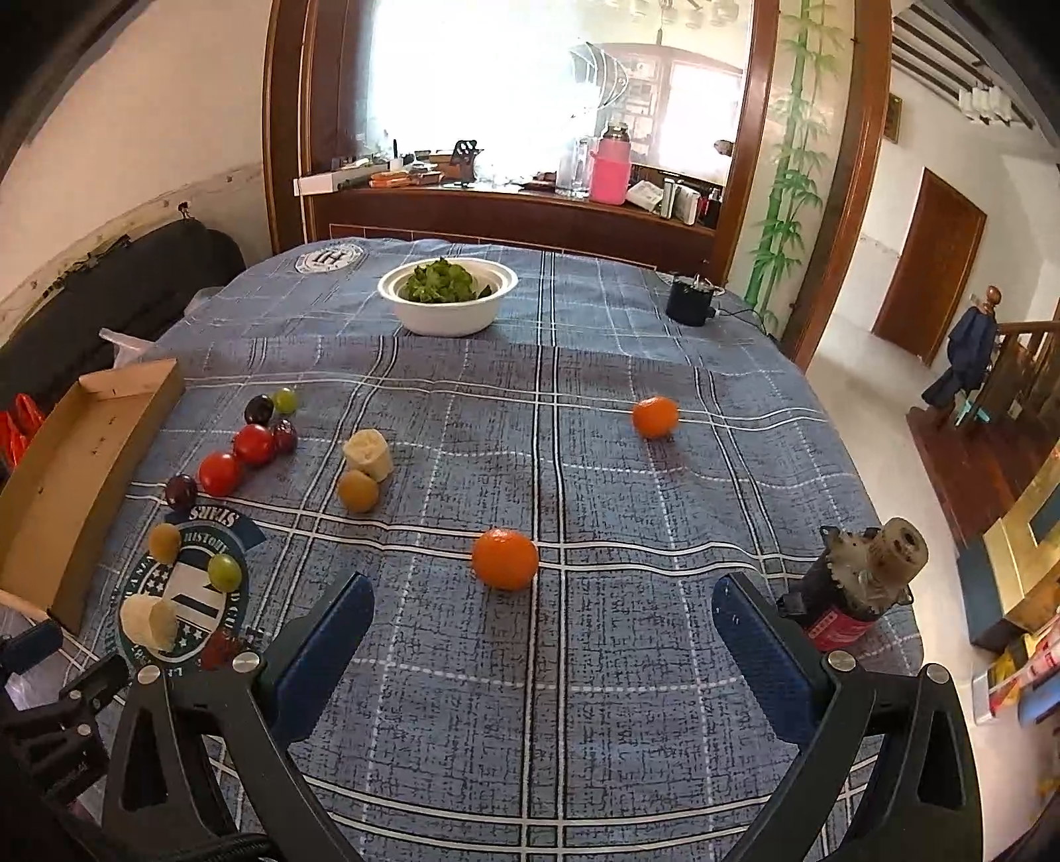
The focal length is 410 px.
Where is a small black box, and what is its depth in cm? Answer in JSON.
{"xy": [689, 300], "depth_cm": 48.4}
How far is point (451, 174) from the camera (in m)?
0.893
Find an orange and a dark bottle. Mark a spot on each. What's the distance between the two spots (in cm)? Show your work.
Orange: at (505, 557), depth ≈ 19.9 cm
Dark bottle: at (855, 583), depth ≈ 16.6 cm
Offset in the image plane ≈ 19.1 cm
Depth offset = 19.9 - 16.6 = 3.3 cm
Total distance = √(offset in the image plane² + depth offset²) = √(19.1² + 3.3²) = 19.4 cm
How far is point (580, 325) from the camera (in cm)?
46.4
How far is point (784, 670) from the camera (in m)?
0.064
